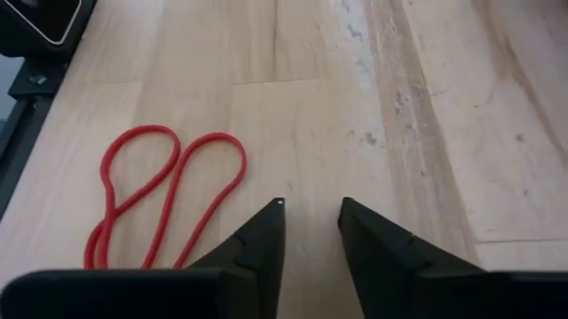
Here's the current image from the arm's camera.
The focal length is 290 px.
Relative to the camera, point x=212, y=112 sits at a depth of 6 inches.
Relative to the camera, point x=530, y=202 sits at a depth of 4 inches.
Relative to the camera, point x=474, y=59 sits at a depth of 6 inches.
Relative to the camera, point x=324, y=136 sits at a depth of 5 inches.
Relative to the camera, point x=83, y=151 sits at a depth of 6 inches.
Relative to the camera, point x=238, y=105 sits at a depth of 6 inches.
